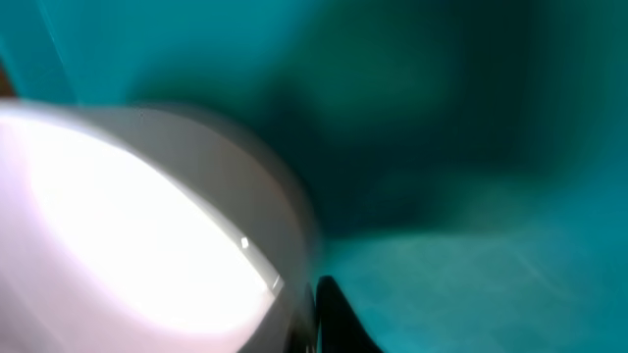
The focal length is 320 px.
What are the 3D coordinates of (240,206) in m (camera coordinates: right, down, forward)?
(-0.023, 0.010, 0.102)

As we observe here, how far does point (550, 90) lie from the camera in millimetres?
72

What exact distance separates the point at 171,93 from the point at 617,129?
12.9 centimetres

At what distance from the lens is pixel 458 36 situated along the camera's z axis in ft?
0.244

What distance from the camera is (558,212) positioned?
8.1 cm

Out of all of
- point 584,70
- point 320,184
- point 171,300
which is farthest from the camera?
point 171,300

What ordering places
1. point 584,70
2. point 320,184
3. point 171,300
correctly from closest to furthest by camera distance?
1. point 584,70
2. point 320,184
3. point 171,300

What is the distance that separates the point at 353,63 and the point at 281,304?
64 mm

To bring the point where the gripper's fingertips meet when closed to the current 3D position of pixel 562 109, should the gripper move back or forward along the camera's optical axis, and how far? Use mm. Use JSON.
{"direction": "back", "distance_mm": 23}

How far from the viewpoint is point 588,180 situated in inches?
2.98

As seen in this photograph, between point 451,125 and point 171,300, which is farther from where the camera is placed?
point 171,300

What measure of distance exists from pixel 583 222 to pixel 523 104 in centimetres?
3.4

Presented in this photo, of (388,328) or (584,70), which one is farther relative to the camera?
(388,328)

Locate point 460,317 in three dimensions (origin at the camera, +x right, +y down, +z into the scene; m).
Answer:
(0.050, 0.048, 0.107)

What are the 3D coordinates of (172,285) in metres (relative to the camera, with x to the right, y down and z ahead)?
(-0.057, 0.046, 0.130)

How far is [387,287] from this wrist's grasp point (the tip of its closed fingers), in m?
0.034

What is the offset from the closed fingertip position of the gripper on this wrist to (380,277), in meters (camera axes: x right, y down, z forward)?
(0.025, 0.002, 0.019)

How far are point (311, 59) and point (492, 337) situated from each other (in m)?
0.107

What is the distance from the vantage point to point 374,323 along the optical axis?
0.124 meters

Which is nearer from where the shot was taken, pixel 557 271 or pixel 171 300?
pixel 557 271

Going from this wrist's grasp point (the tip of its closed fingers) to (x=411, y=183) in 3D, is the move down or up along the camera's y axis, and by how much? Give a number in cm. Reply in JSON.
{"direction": "up", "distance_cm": 3.2}

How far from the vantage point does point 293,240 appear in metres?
0.113

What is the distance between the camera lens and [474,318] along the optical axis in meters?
0.105

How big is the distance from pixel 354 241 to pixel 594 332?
0.072 metres

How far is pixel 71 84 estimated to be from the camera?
0.133 m

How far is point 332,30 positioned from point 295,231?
0.219 ft

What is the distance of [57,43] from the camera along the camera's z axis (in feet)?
0.416
